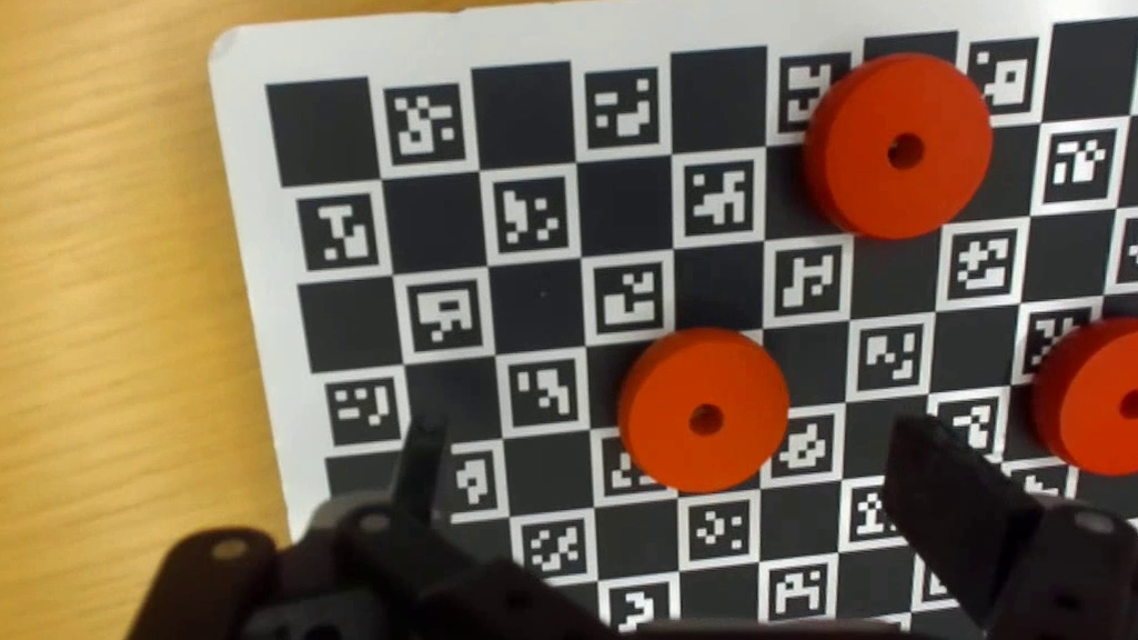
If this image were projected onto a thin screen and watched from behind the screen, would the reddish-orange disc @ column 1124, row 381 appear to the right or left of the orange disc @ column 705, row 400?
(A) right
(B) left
(B)
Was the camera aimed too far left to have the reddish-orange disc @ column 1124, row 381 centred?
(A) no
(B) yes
(B)
